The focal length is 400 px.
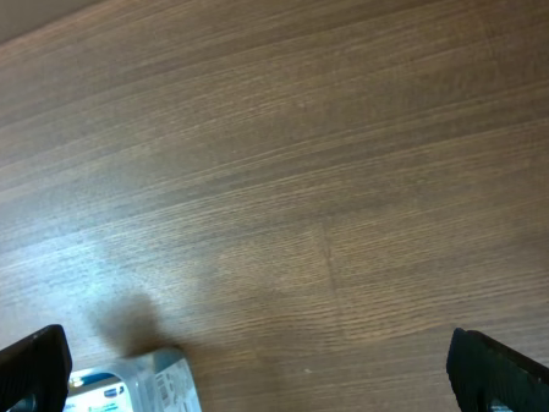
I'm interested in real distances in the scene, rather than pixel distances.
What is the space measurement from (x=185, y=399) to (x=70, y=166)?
246 millimetres

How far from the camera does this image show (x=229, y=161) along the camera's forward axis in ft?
1.17

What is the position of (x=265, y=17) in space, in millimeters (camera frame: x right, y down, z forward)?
(-8, -175, 365)

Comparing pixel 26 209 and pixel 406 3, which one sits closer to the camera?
pixel 406 3

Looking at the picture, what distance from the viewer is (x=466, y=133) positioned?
0.32 meters

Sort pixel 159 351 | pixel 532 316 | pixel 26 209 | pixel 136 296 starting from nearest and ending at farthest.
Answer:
pixel 532 316
pixel 159 351
pixel 136 296
pixel 26 209

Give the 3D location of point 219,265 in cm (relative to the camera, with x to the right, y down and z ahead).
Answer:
(-4.8, 5.2, 34.6)

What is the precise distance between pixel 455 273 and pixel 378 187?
8.8 centimetres

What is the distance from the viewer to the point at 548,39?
0.31 metres

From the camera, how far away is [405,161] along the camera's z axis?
323mm

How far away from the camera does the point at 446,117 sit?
0.32 metres

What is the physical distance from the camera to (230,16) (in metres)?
0.37

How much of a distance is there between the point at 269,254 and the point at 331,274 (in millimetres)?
54

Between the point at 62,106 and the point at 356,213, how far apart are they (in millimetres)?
313

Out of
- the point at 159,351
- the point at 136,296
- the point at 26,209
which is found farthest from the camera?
the point at 26,209

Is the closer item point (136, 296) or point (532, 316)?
point (532, 316)

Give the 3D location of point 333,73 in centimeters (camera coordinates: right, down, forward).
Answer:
(5.1, -11.5, 34.5)

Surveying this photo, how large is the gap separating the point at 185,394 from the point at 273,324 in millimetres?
93

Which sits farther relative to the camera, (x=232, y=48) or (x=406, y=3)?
(x=232, y=48)

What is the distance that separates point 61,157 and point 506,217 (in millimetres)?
406

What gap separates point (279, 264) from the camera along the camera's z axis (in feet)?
1.10

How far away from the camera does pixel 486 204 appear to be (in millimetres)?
307

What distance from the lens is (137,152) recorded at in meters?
0.38
